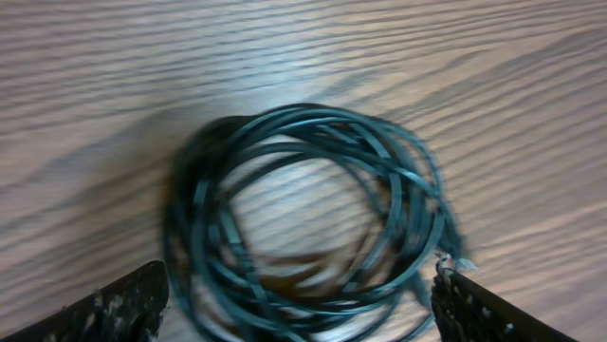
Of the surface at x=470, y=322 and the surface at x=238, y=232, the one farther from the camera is the surface at x=238, y=232.
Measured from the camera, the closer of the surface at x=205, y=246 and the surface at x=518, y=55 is the surface at x=205, y=246.
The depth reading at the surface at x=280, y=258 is sixteen centimetres.
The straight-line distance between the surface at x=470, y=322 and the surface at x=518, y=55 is nineteen centimetres.
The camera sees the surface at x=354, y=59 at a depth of seventeen centimetres.
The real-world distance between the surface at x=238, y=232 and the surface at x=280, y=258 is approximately three centimetres.
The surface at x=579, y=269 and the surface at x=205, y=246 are twenty-six centimetres apart.
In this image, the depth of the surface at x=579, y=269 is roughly twenty-two centimetres.
